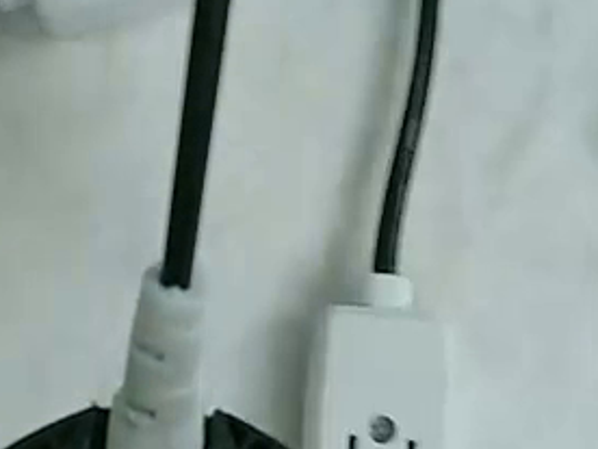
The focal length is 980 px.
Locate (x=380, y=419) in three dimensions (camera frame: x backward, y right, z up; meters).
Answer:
(-0.213, 0.017, -0.042)

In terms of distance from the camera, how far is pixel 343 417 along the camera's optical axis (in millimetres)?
211

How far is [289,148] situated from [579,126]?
0.064 meters

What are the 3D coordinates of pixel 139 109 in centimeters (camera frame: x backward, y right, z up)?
(-22.4, -3.6, 2.6)

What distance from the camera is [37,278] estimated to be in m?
0.219

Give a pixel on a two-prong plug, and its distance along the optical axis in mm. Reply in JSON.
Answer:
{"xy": [148, 385], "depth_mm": 117}

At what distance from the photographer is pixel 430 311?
225mm

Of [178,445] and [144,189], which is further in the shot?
[144,189]

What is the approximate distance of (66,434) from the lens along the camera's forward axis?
0.121 meters

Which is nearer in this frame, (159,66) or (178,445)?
(178,445)

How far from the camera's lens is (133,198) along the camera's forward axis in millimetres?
222

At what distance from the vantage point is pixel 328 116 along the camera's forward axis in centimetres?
22.7

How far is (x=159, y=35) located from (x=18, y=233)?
0.182 feet

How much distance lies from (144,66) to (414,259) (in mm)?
75

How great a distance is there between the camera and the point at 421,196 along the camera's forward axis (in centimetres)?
22.7

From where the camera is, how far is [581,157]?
231 millimetres
